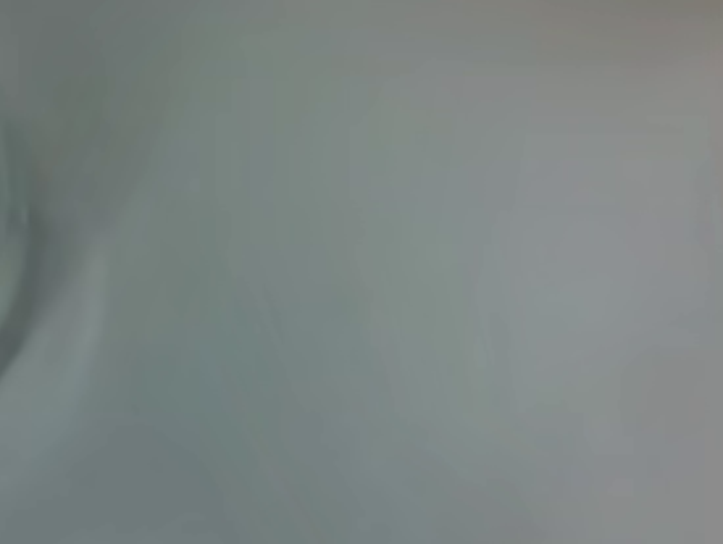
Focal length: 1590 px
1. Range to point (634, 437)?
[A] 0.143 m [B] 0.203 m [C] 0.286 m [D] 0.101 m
B
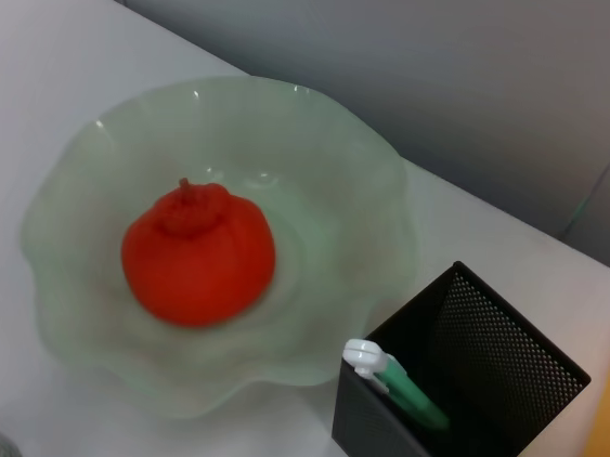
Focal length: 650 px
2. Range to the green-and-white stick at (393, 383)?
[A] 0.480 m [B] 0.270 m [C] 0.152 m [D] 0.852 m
B
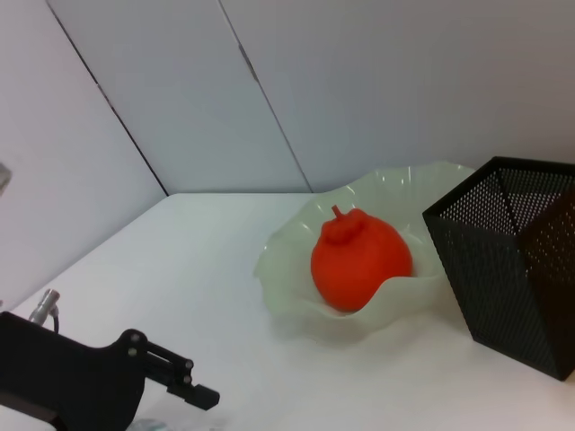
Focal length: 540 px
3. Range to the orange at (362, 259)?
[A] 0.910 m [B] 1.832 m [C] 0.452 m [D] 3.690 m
C
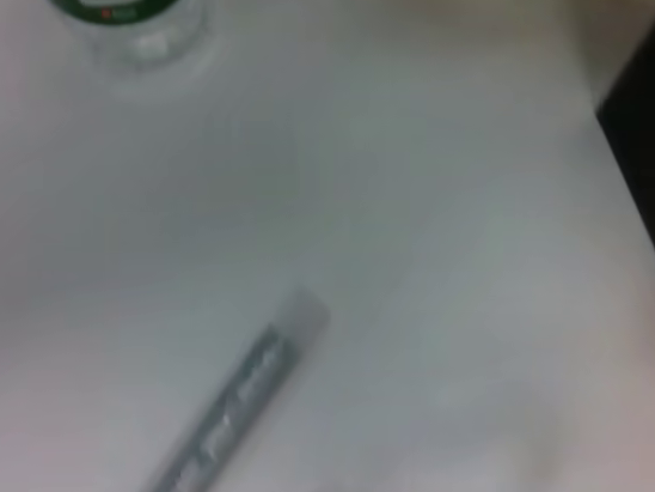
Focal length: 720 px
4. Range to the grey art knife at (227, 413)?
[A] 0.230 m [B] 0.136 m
A
